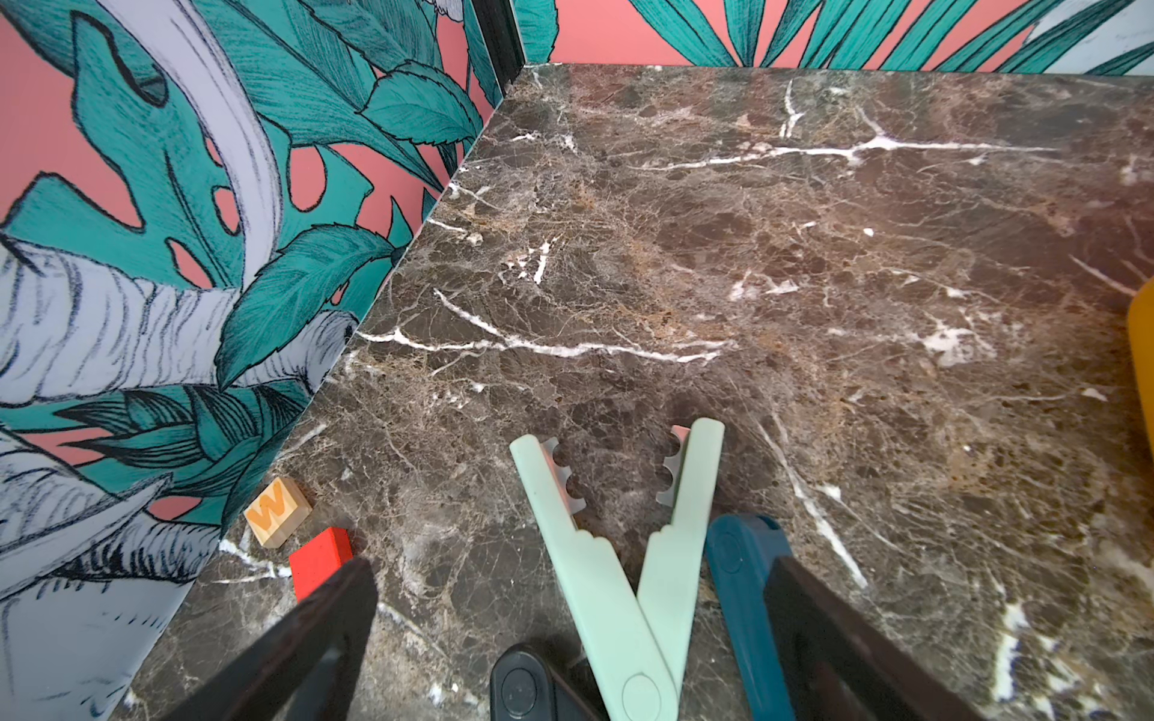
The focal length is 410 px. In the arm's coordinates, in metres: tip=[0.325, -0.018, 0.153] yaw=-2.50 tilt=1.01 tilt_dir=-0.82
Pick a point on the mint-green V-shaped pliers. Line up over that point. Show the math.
Mint-green V-shaped pliers: at (635, 629)
Where the gripper would land: (608, 591)
Offset right in the picture ≈ 0.011 m
Offset up in the picture ≈ -0.013 m
Picture right, in the arm's axes = (cos(yaw), sin(yaw)) = (cos(-2.50), sin(-2.50)) = (-0.801, -0.598)
Picture up, in the arm's axes = (-sin(yaw), cos(yaw)) = (0.598, -0.801)
Move = offset right * picture right + offset up * picture up = 0.011 * (-0.801, -0.598) + (-0.013) * (0.598, -0.801) = (-0.017, 0.004) m
Goal = tip + move = (0.325, -0.018) + (-0.017, 0.004) = (0.308, -0.014) m
Distance to move = sqrt((-0.017)^2 + 0.004^2) = 0.017 m
Lined up before moving (within 0.02 m)? 0.017 < 0.02, so yes
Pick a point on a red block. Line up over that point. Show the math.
Red block: at (326, 551)
Where the gripper would land: (608, 591)
Offset right in the picture ≈ -0.168 m
Offset up in the picture ≈ 0.021 m
Picture right, in the arm's axes = (cos(yaw), sin(yaw)) = (cos(-2.50), sin(-2.50)) = (-0.801, -0.598)
Picture up, in the arm's axes = (-sin(yaw), cos(yaw)) = (0.598, -0.801)
Move = offset right * picture right + offset up * picture up = -0.168 * (-0.801, -0.598) + 0.021 * (0.598, -0.801) = (0.147, 0.084) m
Goal = tip + move = (0.325, -0.018) + (0.147, 0.084) = (0.472, 0.066) m
Distance to move = sqrt(0.147^2 + 0.084^2) = 0.169 m
Lined up before moving (within 0.02 m)? 0.169 >= 0.02, so no
